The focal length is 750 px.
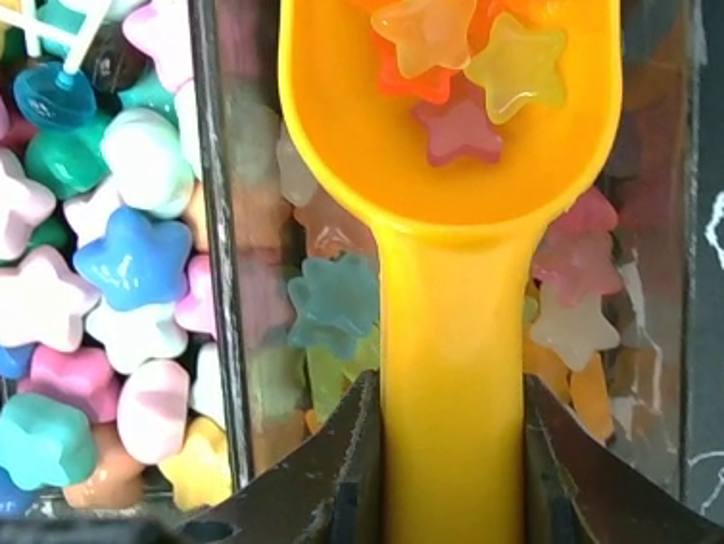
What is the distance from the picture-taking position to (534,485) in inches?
3.71

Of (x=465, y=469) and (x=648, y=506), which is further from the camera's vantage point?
(x=465, y=469)

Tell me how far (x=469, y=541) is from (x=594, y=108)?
7.1 centimetres

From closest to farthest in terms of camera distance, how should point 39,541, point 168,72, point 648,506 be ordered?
point 39,541, point 648,506, point 168,72

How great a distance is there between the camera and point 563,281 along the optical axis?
0.544 feet

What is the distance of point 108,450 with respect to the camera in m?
0.19

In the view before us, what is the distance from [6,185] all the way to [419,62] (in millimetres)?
93

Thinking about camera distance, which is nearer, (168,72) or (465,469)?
(465,469)

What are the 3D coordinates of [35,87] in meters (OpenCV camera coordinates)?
(-0.065, -0.037, 0.161)

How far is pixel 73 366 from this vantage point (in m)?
0.18

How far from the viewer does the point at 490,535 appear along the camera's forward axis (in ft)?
0.36

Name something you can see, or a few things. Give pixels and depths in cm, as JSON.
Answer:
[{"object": "scoop", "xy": [456, 306], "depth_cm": 11.5}]

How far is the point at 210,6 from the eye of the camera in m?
0.12

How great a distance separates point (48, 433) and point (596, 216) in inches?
5.14

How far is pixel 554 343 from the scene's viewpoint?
168 mm

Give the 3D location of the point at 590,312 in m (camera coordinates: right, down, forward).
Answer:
(0.052, 0.009, 0.167)

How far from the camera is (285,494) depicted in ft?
0.29

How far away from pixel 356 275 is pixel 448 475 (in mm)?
67
